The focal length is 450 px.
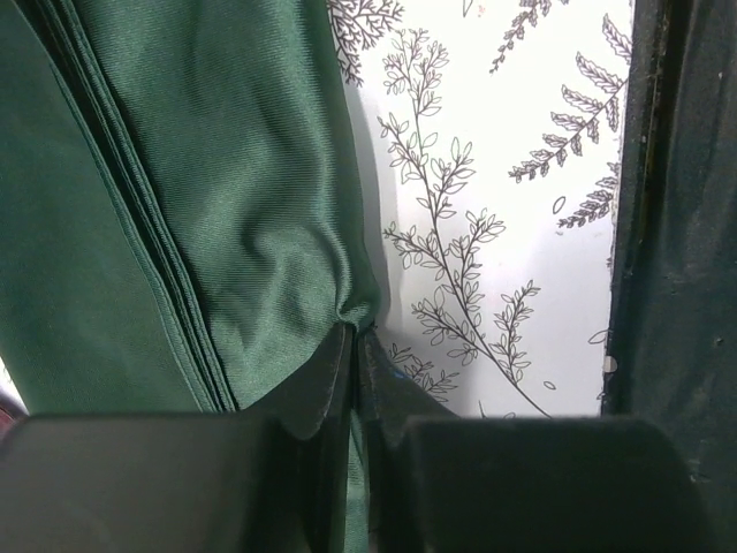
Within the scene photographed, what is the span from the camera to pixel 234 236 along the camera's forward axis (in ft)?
0.482

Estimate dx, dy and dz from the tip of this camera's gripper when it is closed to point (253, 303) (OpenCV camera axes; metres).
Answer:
(-0.035, -0.010, 0.005)

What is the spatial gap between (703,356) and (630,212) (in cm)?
5.0

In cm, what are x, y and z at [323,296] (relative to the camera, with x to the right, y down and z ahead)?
(-1.2, 0.5, 14.7)

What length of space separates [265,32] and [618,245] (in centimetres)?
11.7

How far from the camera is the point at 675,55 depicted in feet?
0.365

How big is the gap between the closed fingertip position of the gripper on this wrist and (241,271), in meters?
0.044

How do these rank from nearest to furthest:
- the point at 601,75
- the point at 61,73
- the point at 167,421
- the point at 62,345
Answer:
the point at 167,421, the point at 601,75, the point at 61,73, the point at 62,345

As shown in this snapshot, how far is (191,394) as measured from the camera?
0.560ft

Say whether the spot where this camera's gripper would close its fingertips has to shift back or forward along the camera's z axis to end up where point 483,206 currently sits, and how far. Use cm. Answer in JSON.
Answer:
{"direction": "back", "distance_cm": 1.8}

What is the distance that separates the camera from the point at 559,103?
11.9 cm

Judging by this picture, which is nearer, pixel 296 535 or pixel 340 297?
pixel 296 535

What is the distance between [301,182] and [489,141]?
2.21 inches

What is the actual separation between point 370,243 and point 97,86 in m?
0.099

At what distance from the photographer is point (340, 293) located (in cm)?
14.3

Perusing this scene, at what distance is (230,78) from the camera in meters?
0.134

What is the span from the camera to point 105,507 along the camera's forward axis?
0.030m

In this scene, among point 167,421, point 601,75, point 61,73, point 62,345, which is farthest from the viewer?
point 62,345

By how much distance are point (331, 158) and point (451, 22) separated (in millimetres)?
48

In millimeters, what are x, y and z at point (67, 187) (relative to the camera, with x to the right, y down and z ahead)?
(-100, -32, 153)

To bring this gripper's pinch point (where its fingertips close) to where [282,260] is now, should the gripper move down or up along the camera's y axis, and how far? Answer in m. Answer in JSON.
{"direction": "up", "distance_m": 0.024}

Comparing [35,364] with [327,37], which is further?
[35,364]

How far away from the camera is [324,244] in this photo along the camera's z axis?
0.463 feet

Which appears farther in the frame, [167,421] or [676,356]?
[676,356]

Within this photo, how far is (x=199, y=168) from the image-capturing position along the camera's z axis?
0.144 m

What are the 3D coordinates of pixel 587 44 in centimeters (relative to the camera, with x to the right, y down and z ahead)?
(5.8, -6.0, 11.3)

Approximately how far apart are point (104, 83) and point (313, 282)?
9.0 centimetres
